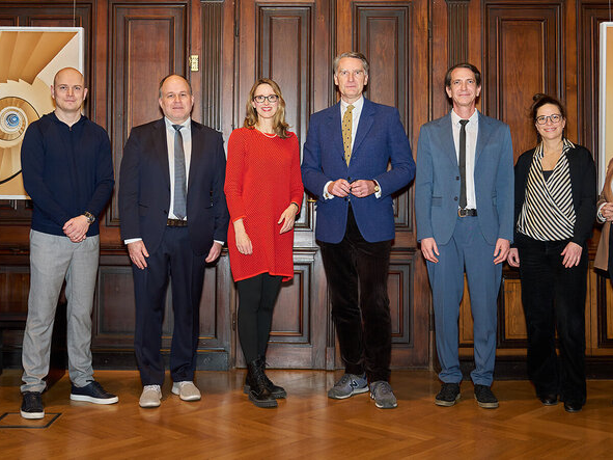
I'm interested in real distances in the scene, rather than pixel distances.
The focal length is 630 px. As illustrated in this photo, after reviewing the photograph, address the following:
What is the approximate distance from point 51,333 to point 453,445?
7.19 ft

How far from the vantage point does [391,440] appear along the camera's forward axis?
2.80 m

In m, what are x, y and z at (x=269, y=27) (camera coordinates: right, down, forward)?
(-0.26, -1.42, 4.44)

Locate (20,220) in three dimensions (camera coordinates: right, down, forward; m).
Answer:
(-2.01, -0.07, 4.54)

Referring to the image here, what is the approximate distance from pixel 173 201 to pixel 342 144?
981 mm

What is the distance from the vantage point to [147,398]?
11.2ft

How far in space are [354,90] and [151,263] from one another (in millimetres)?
1445

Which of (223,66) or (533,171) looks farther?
(223,66)

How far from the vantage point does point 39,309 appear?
343cm

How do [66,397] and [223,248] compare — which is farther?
[223,248]

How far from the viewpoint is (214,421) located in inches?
124

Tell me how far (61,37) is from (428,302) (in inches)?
125

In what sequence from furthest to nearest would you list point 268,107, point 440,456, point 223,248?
point 223,248 → point 268,107 → point 440,456

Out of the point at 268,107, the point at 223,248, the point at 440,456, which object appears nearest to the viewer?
the point at 440,456

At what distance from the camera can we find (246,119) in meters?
3.46

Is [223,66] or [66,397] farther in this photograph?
[223,66]

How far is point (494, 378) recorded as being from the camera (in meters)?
4.10

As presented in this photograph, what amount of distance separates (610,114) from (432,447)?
279 cm

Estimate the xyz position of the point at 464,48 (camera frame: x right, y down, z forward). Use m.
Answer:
(1.10, -1.26, 4.32)

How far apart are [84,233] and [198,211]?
0.60m

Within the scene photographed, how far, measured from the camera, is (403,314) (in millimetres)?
4390

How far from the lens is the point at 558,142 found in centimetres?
338

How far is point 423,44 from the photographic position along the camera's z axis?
171 inches
